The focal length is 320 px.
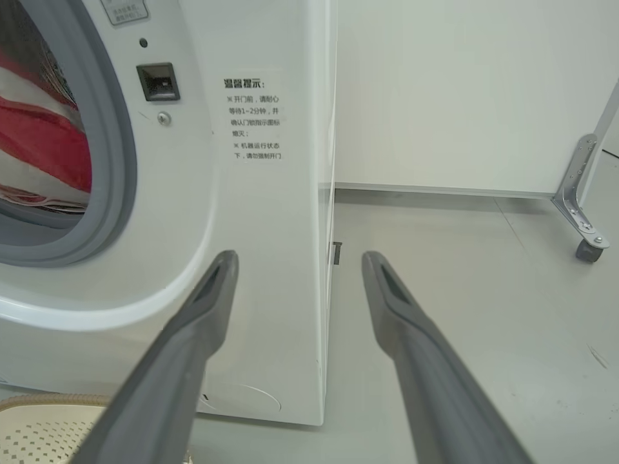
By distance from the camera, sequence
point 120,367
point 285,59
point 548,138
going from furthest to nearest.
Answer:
point 548,138, point 120,367, point 285,59

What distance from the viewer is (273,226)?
0.693 ft

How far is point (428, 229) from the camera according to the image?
0.815m

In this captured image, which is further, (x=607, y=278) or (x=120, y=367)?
(x=607, y=278)

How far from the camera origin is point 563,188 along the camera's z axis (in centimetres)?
78.9

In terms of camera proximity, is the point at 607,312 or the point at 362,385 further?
the point at 607,312

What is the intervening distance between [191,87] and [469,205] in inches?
34.78

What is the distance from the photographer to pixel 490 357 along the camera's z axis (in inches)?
21.39

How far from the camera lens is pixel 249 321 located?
280 mm

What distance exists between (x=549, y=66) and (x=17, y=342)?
38.60 inches

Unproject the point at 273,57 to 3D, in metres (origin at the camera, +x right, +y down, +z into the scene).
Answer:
(-0.017, -0.083, 0.149)

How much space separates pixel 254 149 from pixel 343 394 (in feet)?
1.421

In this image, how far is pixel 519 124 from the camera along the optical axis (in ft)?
2.322

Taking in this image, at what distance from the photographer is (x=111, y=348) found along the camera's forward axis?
0.332 m

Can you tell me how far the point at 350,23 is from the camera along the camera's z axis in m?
0.612

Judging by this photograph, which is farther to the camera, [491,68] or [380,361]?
[491,68]

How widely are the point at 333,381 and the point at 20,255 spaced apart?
439 mm

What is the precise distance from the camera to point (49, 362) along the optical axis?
1.227ft

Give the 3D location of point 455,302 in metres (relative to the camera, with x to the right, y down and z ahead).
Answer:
(0.281, 0.137, 0.634)

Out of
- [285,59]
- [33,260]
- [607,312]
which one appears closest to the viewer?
[285,59]

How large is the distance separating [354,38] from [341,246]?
43.8cm

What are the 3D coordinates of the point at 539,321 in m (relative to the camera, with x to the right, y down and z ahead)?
(0.421, 0.164, 0.602)
